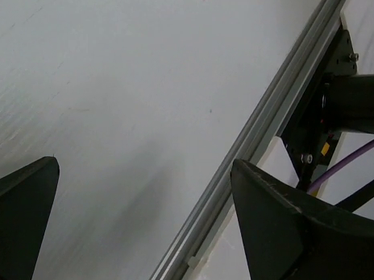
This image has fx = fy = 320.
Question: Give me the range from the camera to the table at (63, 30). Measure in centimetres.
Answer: Estimated at 15 centimetres.

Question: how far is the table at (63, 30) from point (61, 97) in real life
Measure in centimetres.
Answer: Just about 3 centimetres.

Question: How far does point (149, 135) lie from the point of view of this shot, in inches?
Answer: About 8 inches from the camera.

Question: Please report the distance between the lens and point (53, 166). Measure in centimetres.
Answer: I'd estimate 14 centimetres.

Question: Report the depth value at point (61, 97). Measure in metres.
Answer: Depth: 0.15 metres.

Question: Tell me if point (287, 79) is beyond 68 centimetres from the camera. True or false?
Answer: False

